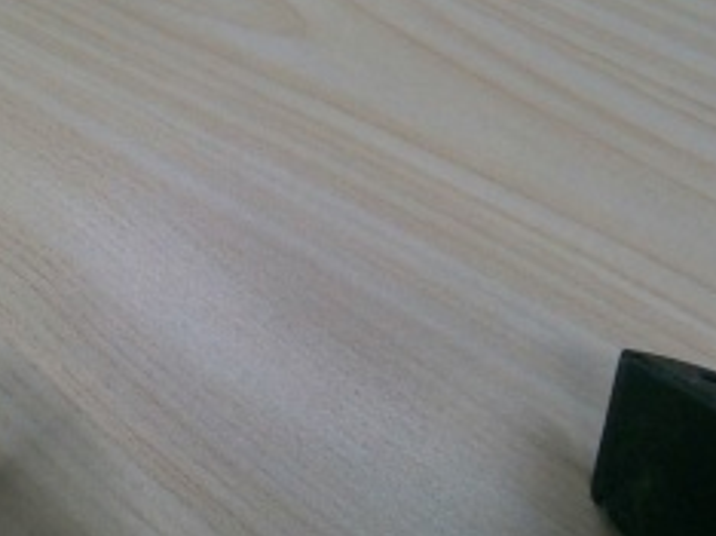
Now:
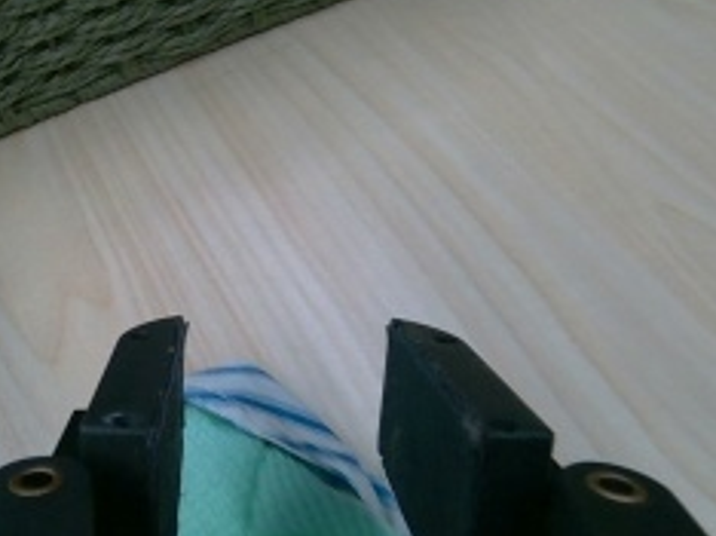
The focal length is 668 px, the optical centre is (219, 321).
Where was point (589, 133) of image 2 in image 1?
out of view
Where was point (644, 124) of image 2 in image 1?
out of view
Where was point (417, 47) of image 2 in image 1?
out of view
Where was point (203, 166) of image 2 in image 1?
out of view
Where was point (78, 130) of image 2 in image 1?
out of view
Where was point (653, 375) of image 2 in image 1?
out of view
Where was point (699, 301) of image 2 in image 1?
out of view
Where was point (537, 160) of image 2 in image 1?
out of view
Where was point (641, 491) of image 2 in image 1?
on the gripper
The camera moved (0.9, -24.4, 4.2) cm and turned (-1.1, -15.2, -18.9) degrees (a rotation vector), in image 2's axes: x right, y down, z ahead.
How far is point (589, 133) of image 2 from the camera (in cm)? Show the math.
Same point in image 1: out of view, so can't triangulate
Estimated depth ≈ 21.7 cm
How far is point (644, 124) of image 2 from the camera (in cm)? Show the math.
Same point in image 1: out of view, so can't triangulate
Estimated depth ≈ 21.7 cm
